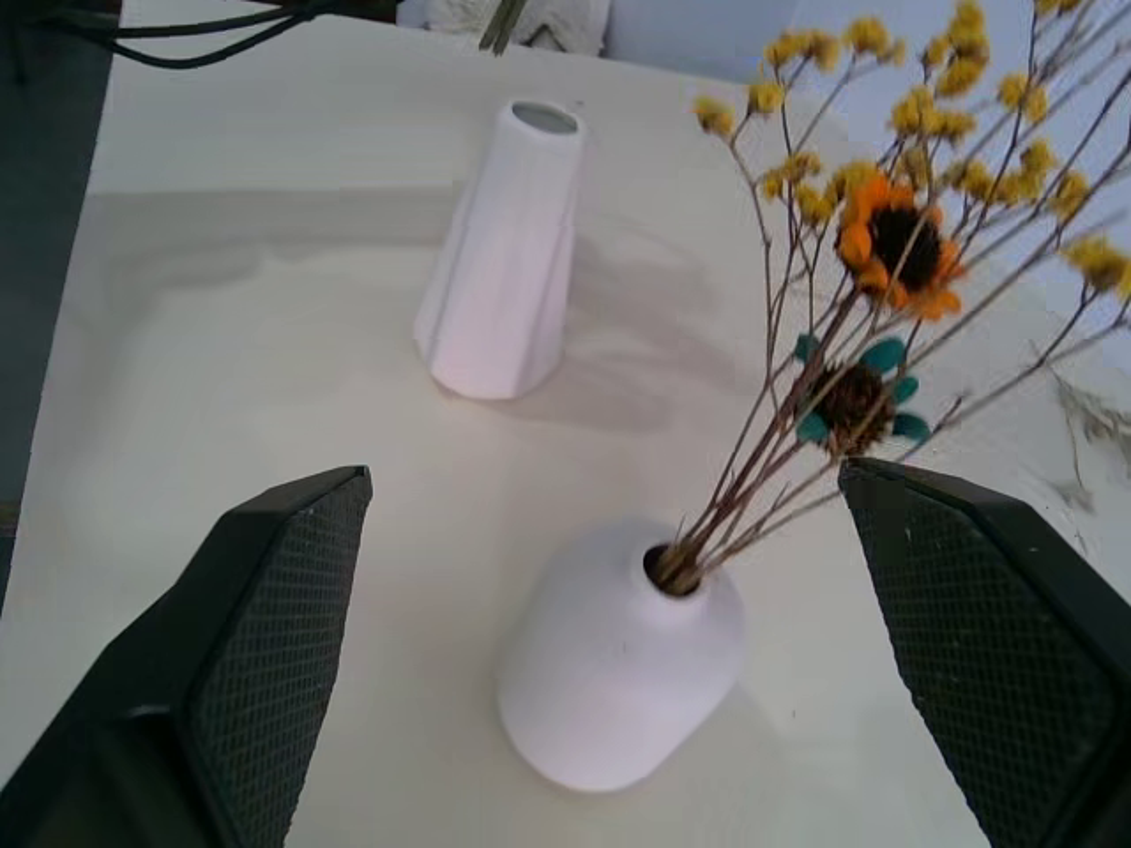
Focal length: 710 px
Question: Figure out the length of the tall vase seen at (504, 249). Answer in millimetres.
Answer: 146 mm

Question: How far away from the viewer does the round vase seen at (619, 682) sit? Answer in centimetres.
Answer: 20.8 cm

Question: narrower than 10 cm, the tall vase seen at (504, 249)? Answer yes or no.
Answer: yes

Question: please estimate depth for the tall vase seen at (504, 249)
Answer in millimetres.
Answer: 324 mm

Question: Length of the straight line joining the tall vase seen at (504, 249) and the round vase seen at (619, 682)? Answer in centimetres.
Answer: 19.9 cm

